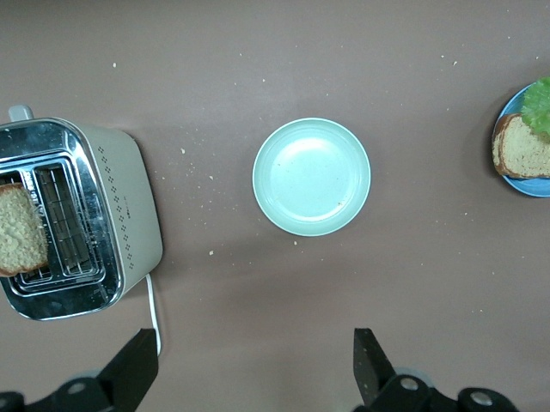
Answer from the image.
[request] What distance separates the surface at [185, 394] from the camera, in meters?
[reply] 0.637 m
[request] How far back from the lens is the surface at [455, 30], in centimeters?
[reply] 55.0 cm
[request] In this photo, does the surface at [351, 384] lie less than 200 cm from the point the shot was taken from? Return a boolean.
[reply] true
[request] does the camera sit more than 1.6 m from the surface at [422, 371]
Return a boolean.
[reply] false
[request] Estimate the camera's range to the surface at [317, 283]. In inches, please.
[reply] 24.0 in
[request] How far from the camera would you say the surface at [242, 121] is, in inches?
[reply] 22.2 in
